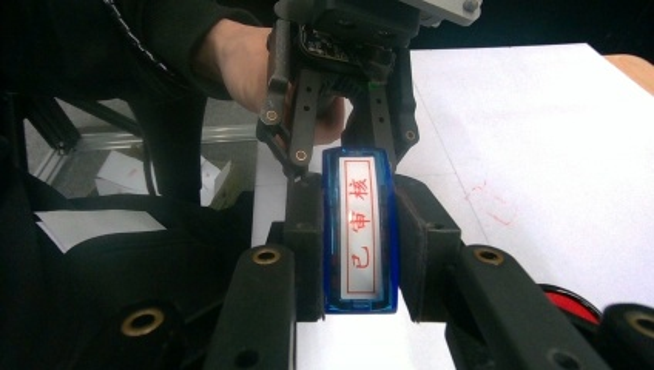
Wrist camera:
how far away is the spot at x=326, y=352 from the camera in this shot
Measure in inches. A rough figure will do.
Depth: 9in.
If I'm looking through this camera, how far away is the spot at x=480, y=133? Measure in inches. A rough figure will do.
It's about 15in away.
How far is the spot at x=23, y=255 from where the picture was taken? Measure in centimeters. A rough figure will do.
The camera is 22cm from the spot at x=23, y=255.
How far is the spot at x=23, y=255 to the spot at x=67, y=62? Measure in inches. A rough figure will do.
Looks like 6in.
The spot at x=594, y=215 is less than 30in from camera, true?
yes
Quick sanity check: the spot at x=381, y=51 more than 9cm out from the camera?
yes
